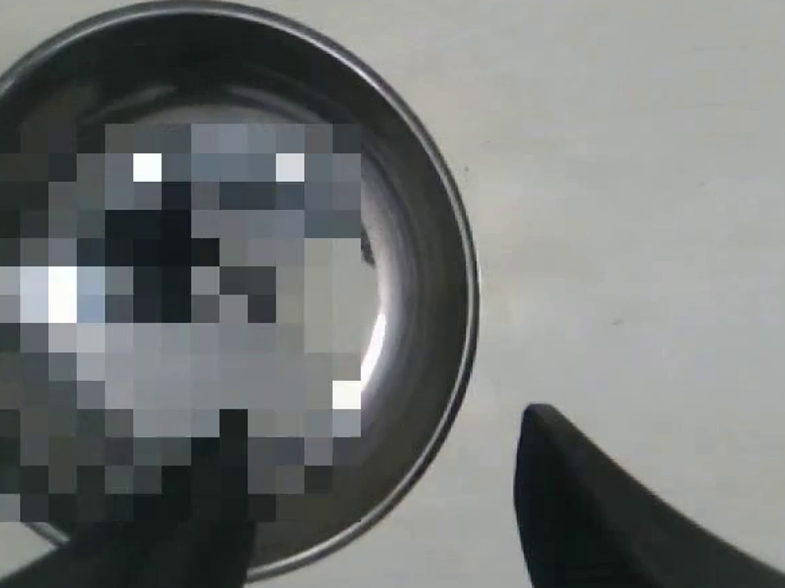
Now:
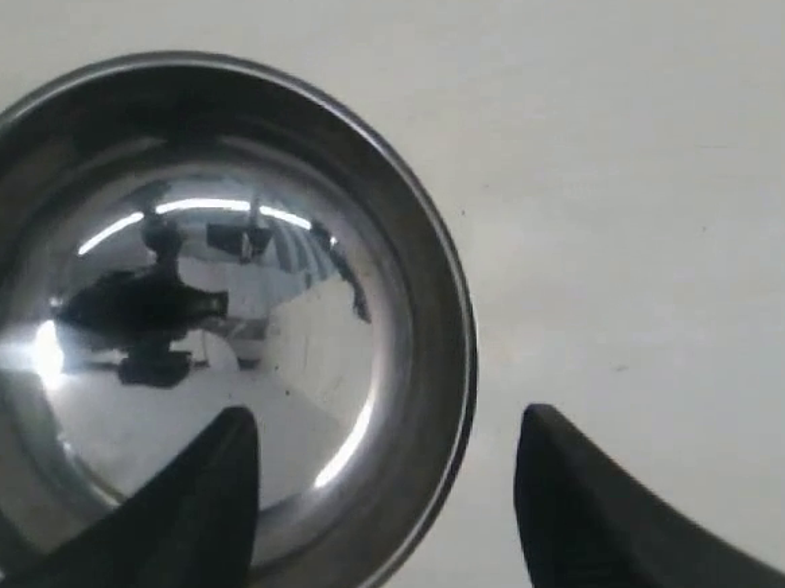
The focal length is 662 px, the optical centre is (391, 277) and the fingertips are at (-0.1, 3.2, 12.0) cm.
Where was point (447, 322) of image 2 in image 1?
[450, 267]
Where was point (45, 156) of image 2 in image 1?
[63, 102]
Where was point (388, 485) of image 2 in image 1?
[388, 427]
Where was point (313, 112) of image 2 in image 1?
[321, 60]
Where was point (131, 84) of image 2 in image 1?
[146, 30]
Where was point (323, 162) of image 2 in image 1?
[330, 111]
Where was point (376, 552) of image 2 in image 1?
[375, 489]
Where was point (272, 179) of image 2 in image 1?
[279, 129]
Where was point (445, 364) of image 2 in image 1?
[447, 309]
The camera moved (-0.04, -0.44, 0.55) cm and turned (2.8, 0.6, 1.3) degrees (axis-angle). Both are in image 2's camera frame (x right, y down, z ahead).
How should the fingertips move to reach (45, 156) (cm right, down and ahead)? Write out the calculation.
Same point in image 1: (63, 102)
Lens distortion: small
With the camera's turn undone = (63, 102) rotated by (-2.8, -0.6, -1.3) degrees = (55, 143)
Disparity in y = 143 - 156 = -13 px
Pixels from centre = 143 - 277 = -134 px
Depth = (focal length * move down - pixels from centre * move ahead) / disparity = (662 * (-0.44) - (-134) * 0.55) / (-13) = (-291.28 - (-73.7)) / (-13) = -217.58 / (-13) = 16.7 cm
Right of the camera = (x - centre x) * depth / focal length = (45 - 391) * 16.7 / 662 = -8.7 cm
Down from the camera = (y - centre y) * depth / focal length = (156 - 277) * 16.7 / 662 = -3.1 cm
From the fingertips = (right, down, depth) - fingertips = (-8.7, -3.1, 16.7) - (-0.1, 3.2, 12.0) = (-8.6, -6.3, 4.7) cm
If I closed now, would that point be between the fingertips? no
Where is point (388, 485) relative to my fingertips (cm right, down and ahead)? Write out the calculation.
Same point in image 1: (388, 427)
Lens distortion: small
With the camera's turn undone = (388, 427) rotated by (-2.8, -0.6, -1.3) degrees = (385, 462)
Disparity in y = 462 - 485 = -23 px
Pixels from centre = 462 - 277 = 185 px
Depth = (focal length * move down - pixels from centre * move ahead) / disparity = (662 * (-0.44) - 185 * 0.55) / (-23) = (-291.28 - 101.75) / (-23) = -393.03 / (-23) = 17.1 cm
Right of the camera = (x - centre x) * depth / focal length = (388 - 391) * 17.1 / 662 = -0.1 cm
Down from the camera = (y - centre y) * depth / focal length = (485 - 277) * 17.1 / 662 = 5.4 cm
From the fingertips = (right, down, depth) - fingertips = (-0.1, 5.4, 17.1) - (-0.1, 3.2, 12.0) = (0.0, 2.2, 5.1) cm
If I closed now, would that point be between the fingertips? no
